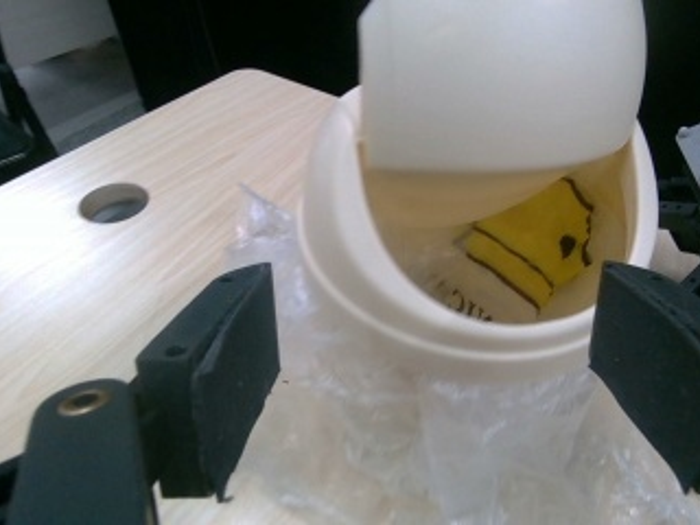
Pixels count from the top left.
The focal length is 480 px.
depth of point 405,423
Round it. Looks like 17 cm.
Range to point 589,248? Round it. Maybe 21 cm.
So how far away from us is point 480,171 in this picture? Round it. The camera is 14 cm from point 480,171.
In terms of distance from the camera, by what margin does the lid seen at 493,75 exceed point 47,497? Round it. The lid seen at 493,75 sits 7 cm further back.
